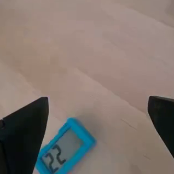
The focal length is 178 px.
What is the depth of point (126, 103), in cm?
18.5
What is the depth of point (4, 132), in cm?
6.3
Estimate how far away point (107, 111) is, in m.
0.188
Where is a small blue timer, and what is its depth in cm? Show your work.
Location: (63, 152)
Endpoints: (51, 139), (76, 163)
Size in the image = √((76 - 51)² + (163 - 139)²) = 35 px
True size ≈ 3.5 cm
Distance = focal length × true size / size in the image = 178 × 3.5 / 35 = 17.8 cm
